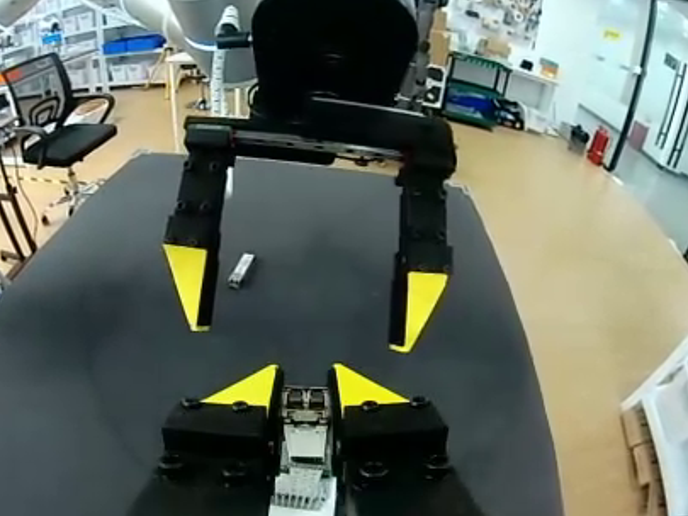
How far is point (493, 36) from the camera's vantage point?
9.855 feet

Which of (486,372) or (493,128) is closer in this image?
(486,372)

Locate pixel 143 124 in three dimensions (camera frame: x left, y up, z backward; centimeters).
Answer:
(172.0, 114.4, -259.3)

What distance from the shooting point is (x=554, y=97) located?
3379 millimetres

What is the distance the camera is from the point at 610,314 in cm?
147.1

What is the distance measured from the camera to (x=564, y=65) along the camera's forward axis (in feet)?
10.194

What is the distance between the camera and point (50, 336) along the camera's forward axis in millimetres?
298

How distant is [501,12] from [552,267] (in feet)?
9.375

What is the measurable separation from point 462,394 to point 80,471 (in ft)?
1.210

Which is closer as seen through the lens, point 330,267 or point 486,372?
point 486,372

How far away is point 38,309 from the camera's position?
0.320 meters

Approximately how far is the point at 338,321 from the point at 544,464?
0.273 m

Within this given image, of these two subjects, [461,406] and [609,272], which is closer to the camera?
[461,406]

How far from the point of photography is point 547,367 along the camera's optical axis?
1.231m

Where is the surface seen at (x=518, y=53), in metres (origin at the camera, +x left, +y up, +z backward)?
(-1.950, 2.176, -3.094)

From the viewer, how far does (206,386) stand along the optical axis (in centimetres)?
30.5

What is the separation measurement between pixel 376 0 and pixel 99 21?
4.915 metres

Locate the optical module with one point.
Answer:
[303,442]
